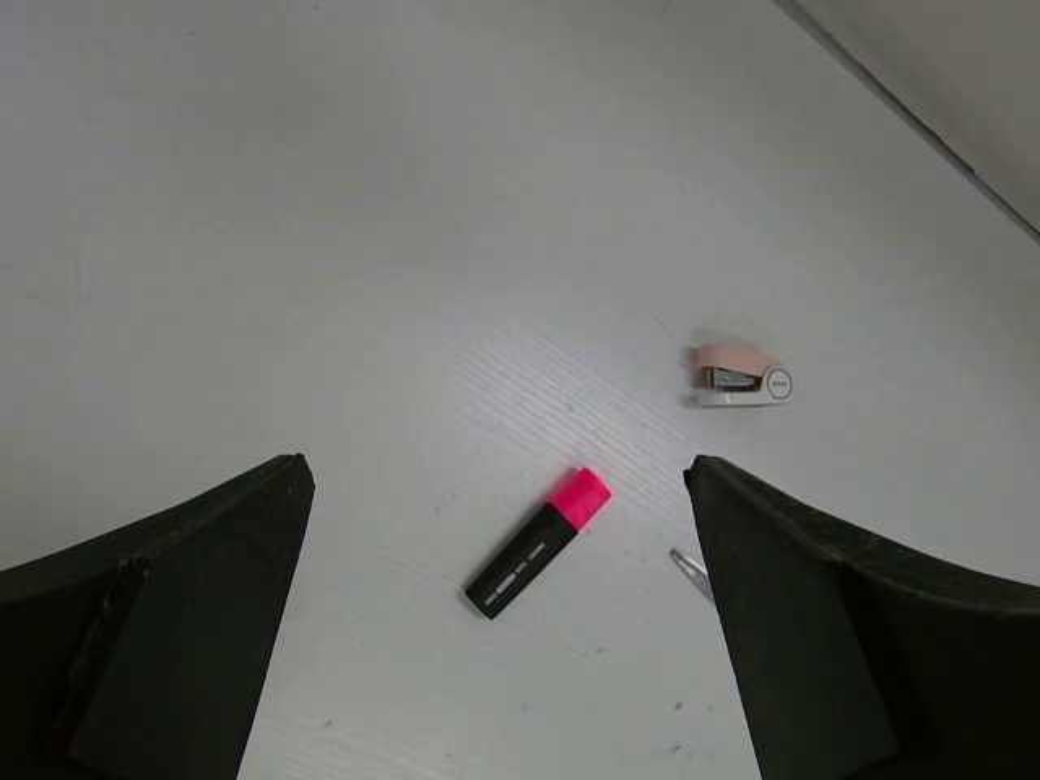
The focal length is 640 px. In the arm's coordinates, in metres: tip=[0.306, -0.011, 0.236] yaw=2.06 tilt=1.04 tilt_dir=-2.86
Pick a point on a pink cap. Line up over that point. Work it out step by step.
Pink cap: pixel (582, 494)
Where the gripper would land: (384, 470)
Gap right in the image: about 0.117 m
Gap up in the image: about -0.015 m
Image right, in the arm's axes = (cos(yaw), sin(yaw)) = (cos(2.06), sin(2.06)) = (-0.470, 0.883)
Image up, in the arm's axes = (-sin(yaw), cos(yaw)) = (-0.883, -0.470)
Move = gap right * image right + gap up * image up = 0.117 * (-0.470, 0.883) + (-0.015) * (-0.883, -0.470) = (-0.042, 0.110) m
New position = tip + move = (0.306, -0.011) + (-0.042, 0.110) = (0.264, 0.099) m
Distance to move = sqrt((-0.042)^2 + 0.110^2) = 0.118 m
Lined up to begin with (within 0.02 m)? 0.118 >= 0.02, so no
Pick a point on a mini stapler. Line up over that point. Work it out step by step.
Mini stapler: pixel (738, 374)
Where the gripper would land: (384, 470)
Gap right in the image: about 0.227 m
Gap up in the image: about 0.063 m
Image right, in the arm's axes = (cos(yaw), sin(yaw)) = (cos(2.06), sin(2.06)) = (-0.470, 0.883)
Image up, in the arm's axes = (-sin(yaw), cos(yaw)) = (-0.883, -0.470)
Move = gap right * image right + gap up * image up = 0.227 * (-0.470, 0.883) + 0.063 * (-0.883, -0.470) = (-0.162, 0.171) m
New position = tip + move = (0.306, -0.011) + (-0.162, 0.171) = (0.144, 0.160) m
Distance to move = sqrt((-0.162)^2 + 0.171^2) = 0.236 m
Lined up to begin with (within 0.02 m)? 0.236 >= 0.02, so no
